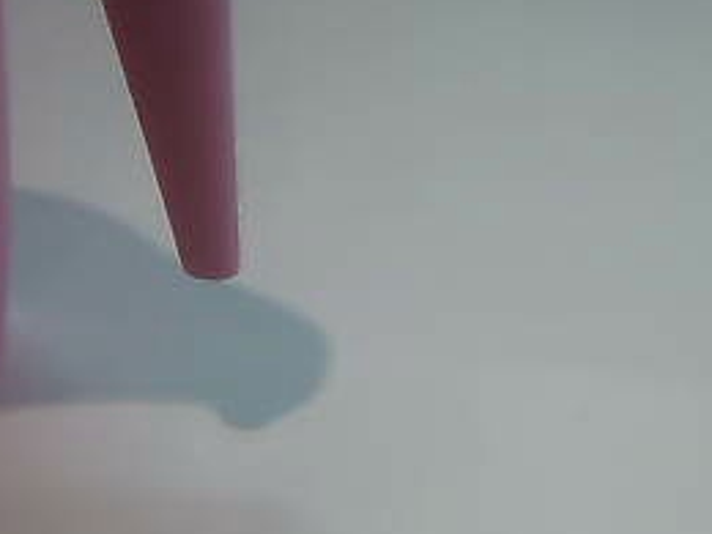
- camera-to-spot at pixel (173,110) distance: 27 cm
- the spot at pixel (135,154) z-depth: 47 cm
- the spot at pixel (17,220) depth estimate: 43 cm
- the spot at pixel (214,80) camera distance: 28 cm
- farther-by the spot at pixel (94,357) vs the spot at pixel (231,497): 6 cm
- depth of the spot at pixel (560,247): 40 cm
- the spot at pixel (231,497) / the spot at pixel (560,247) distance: 14 cm
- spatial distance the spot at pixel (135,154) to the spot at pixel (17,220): 5 cm
